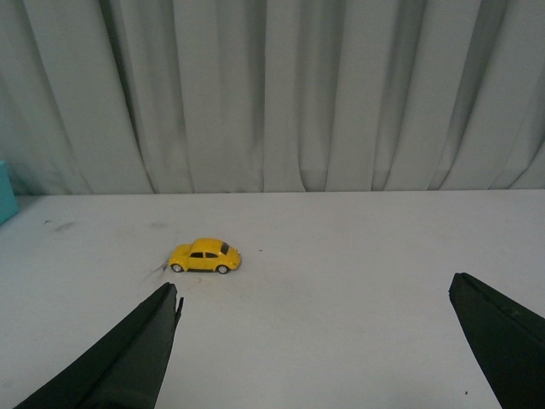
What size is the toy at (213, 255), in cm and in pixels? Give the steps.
Actual size ≈ 9.7 cm
Endpoints: (172, 254), (240, 256)
Apparent size = √((240 - 172)² + (256 - 254)²) = 68 px
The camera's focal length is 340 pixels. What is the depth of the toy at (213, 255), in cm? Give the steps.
Depth = focal length · actual size / apparent size = 340 · 9.7 / 68 = 48.5 cm
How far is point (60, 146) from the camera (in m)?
0.60
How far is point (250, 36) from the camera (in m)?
0.53
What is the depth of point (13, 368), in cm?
36.2
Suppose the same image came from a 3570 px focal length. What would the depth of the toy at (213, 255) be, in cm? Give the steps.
Depth = focal length · actual size / apparent size = 3570 · 9.7 / 68 = 509.2 cm
